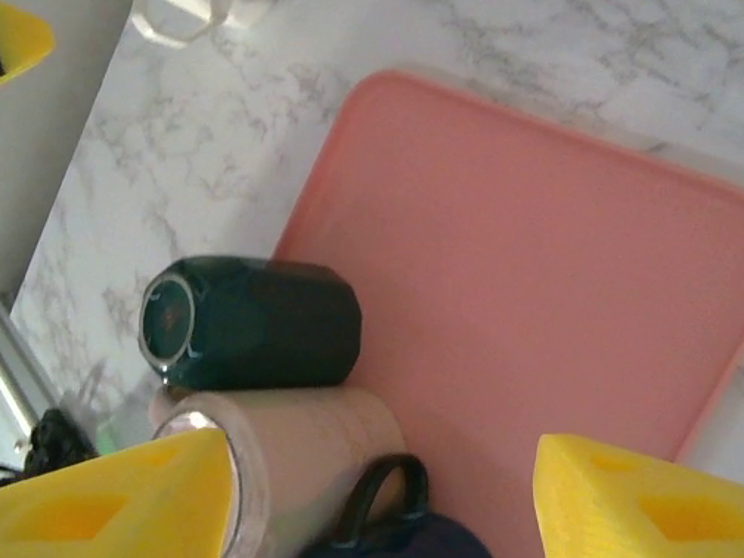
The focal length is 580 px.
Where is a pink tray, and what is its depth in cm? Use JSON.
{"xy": [554, 281], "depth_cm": 29.6}
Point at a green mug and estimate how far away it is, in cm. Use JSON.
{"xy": [226, 322], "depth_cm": 28.8}
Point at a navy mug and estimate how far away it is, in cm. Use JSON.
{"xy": [417, 546], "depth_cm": 27.0}
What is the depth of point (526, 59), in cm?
33.2
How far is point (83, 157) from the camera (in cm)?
62.1
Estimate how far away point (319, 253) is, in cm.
39.3
